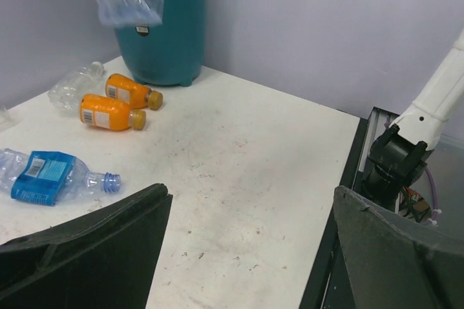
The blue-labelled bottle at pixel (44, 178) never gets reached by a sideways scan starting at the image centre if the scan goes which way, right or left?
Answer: Right
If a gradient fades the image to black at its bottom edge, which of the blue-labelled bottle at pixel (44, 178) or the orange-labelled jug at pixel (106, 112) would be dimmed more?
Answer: The blue-labelled bottle
